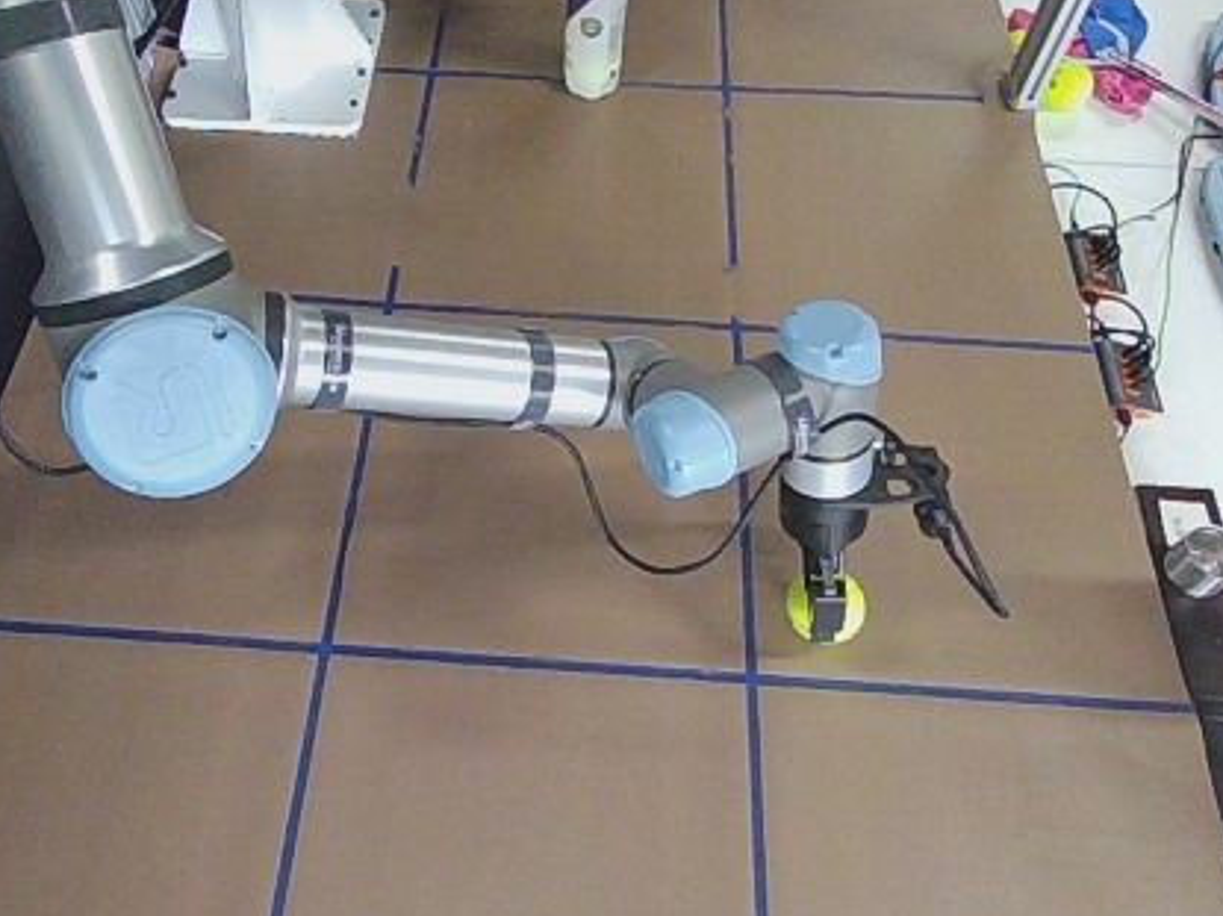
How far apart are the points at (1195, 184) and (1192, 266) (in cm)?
15.6
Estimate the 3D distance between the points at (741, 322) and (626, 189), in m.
0.238
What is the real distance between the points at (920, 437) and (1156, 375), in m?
0.351
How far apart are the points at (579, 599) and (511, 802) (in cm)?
19.6
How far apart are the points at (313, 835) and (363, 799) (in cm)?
4.9
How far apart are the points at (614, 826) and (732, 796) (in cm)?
10.7
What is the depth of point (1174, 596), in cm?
107.3
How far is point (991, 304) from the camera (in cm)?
126.0
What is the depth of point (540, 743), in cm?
97.5
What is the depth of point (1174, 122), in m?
1.583
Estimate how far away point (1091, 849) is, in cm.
92.4
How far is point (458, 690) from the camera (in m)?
1.002
